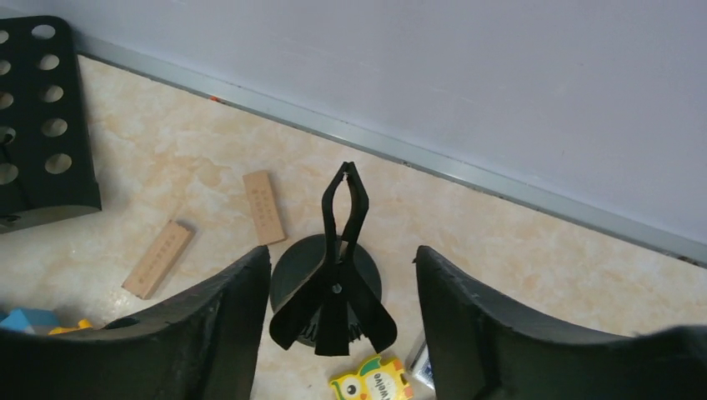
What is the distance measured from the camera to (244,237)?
367 millimetres

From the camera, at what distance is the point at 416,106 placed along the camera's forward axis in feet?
1.159

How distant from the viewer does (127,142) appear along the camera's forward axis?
0.380 m

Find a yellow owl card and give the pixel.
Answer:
[371, 384]

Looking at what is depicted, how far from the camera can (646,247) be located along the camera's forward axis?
0.410 m

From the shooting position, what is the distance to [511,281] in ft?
1.251

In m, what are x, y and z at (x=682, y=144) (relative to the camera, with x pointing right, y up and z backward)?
(0.263, 0.046, -0.285)

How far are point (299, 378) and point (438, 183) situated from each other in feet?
0.805

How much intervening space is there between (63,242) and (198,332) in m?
0.373

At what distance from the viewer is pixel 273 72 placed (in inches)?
14.93

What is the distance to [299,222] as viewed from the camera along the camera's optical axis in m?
0.376

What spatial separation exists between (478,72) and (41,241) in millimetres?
432

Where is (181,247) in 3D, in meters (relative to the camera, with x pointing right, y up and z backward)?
(-0.168, -0.043, -0.349)

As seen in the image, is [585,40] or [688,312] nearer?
[585,40]

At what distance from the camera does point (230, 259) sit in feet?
1.182

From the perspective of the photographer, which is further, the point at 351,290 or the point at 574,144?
the point at 574,144

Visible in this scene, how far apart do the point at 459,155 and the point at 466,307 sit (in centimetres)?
34.6
